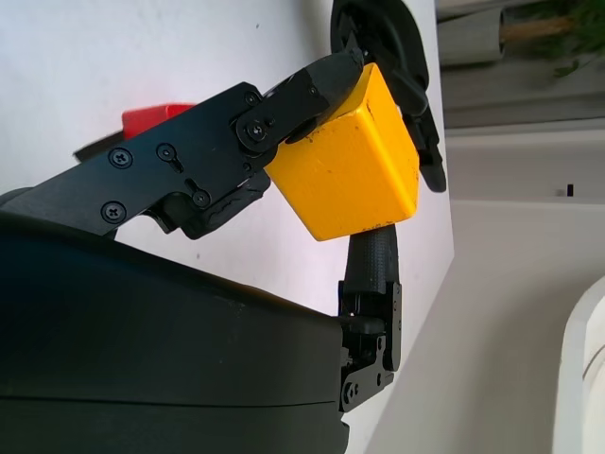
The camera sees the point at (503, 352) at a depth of 97.4 cm.
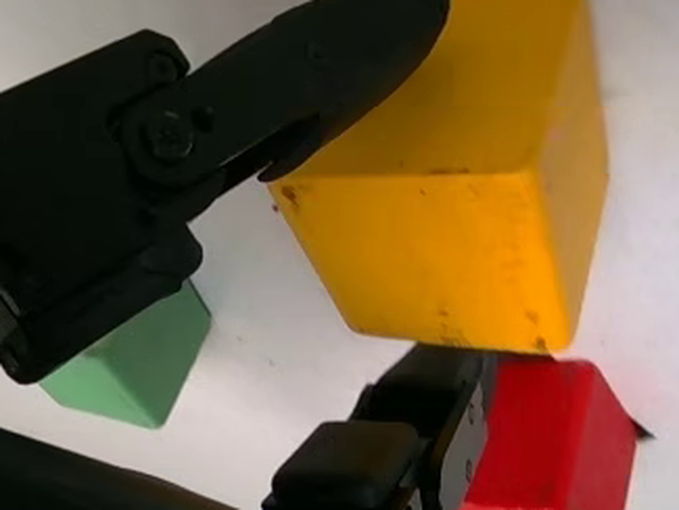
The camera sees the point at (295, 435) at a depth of 38.8 cm.
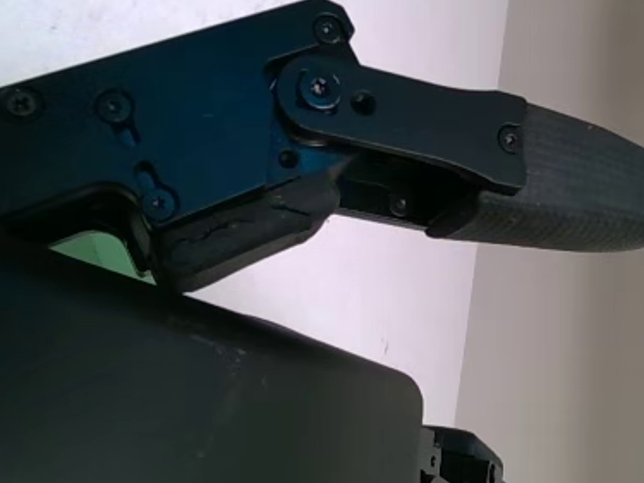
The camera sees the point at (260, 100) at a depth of 8.5 cm.
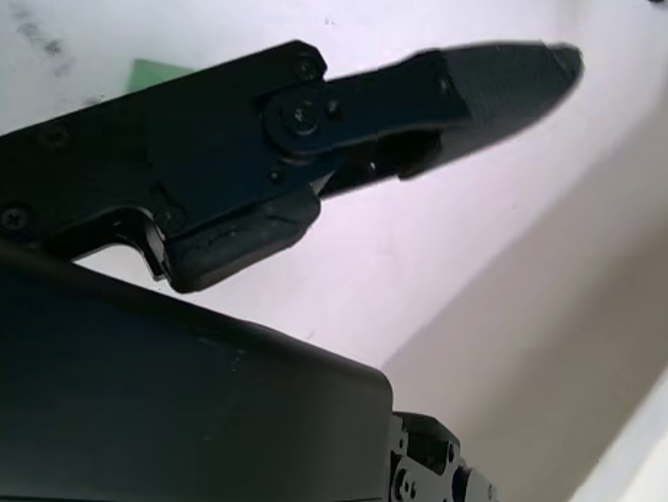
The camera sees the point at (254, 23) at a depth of 29.8 cm.
